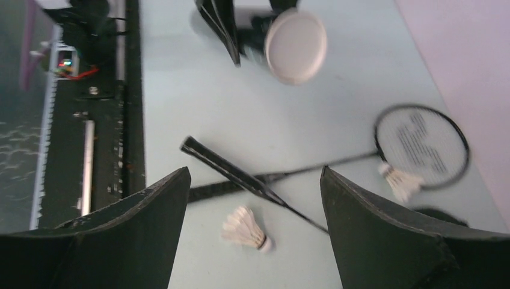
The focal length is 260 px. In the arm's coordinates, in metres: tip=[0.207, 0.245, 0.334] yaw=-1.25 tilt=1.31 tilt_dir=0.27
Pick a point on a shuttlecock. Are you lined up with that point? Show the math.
Shuttlecock: pixel (245, 229)
Going straight down, the gripper lands at: (220, 228)
Error right in the image ~ 0.041 m
Error up in the image ~ -0.001 m
Image right, in the arm's axes = (cos(yaw), sin(yaw)) = (cos(-1.25), sin(-1.25)) = (0.315, -0.949)
Image up, in the arm's axes = (-sin(yaw), cos(yaw)) = (0.949, 0.315)
Move = error right * image right + error up * image up = 0.041 * (0.315, -0.949) + (-0.001) * (0.949, 0.315) = (0.012, -0.039) m
Target = tip + move = (0.207, 0.245) + (0.012, -0.039) = (0.219, 0.206) m
Distance to move = sqrt(0.012**2 + (-0.039)**2) = 0.041 m
Lined up (within 0.02 m)? 0.041 >= 0.02, so no
